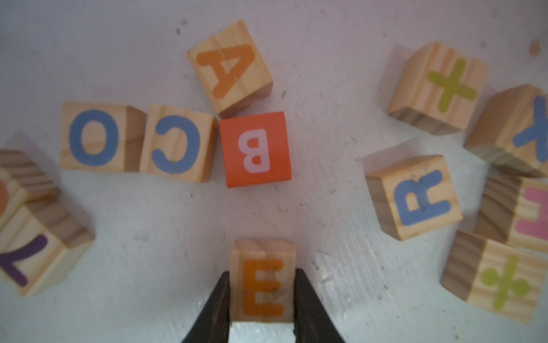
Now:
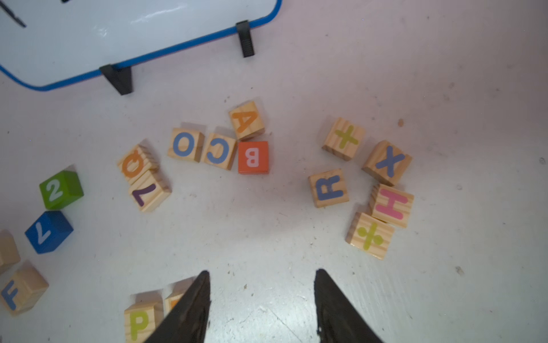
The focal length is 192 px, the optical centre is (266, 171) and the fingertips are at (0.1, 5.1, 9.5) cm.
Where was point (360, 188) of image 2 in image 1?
[464, 186]
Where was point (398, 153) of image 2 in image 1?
out of view
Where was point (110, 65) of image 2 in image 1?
out of view
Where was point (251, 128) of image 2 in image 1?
[244, 85]
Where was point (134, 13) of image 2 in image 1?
out of view
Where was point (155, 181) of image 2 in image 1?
[43, 228]
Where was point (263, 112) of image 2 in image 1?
[264, 46]
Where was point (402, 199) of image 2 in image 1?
out of view
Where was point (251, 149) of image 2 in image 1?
[249, 134]
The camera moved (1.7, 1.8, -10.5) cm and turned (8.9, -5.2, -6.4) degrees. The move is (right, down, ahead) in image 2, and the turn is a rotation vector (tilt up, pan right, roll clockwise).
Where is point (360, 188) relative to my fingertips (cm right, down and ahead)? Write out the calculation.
In image 1: (464, 186)
Lens distortion: small
Without the rotation = (464, 186) rotated by (-8.9, 5.2, 6.4) degrees = (507, 247)
Shift in x = 507 - 360 = 147 px
Pixels from centre = 507 - 266 = 241 px
Depth = (focal length · move right - pixels from centre · move ahead) / shift = (192 · 1.7 - 241 · (-10.5)) / 147 = (326.4 - (-2530.5)) / 147 = 2856.9 / 147 = 19.4 cm
Right of the camera = (x - centre x) · depth / focal length = (360 - 266) · 19.4 / 192 = 9.5 cm
Down from the camera = (y - centre y) · depth / focal length = (188 - 171) · 19.4 / 192 = 1.7 cm
From the fingertips = (right, down, depth) - fingertips = (9.5, 1.7, 19.4) - (0.1, 5.1, 9.5) = (9.4, -3.4, 9.9) cm
Would the fingertips close on that exact spot? no
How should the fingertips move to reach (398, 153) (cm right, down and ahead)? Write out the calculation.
In image 1: out of view, so can't triangulate
Depth ≈ 18.2 cm
Right of the camera = (x - centre x) · depth / focal length = (398 - 266) · 18.2 / 192 = 12.5 cm
Down from the camera = (y - centre y) · depth / focal length = (153 - 171) · 18.2 / 192 = -1.7 cm
From the fingertips = (right, down, depth) - fingertips = (12.5, -1.7, 18.2) - (0.1, 5.1, 9.5) = (12.4, -6.8, 8.7) cm
Would the fingertips close on that exact spot? no
